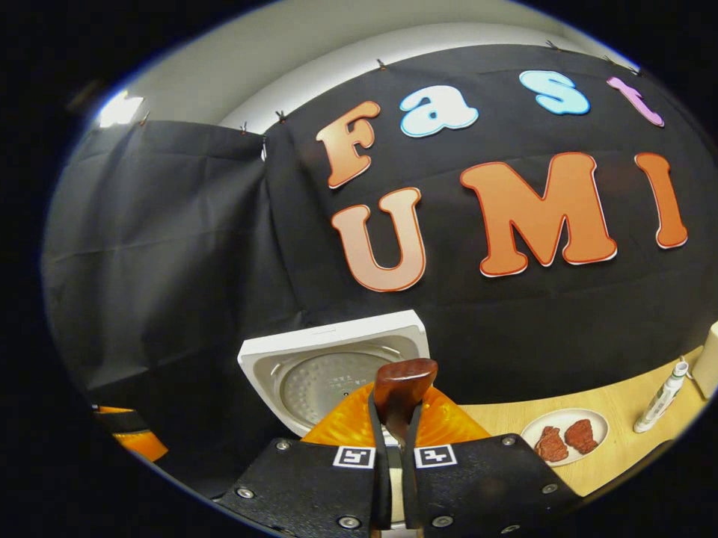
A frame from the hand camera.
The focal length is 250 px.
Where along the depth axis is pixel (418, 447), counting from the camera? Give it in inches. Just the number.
2.7

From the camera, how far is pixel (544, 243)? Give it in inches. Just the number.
16.0

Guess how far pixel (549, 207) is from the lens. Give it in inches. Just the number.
15.1

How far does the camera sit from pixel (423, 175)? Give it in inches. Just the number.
21.6

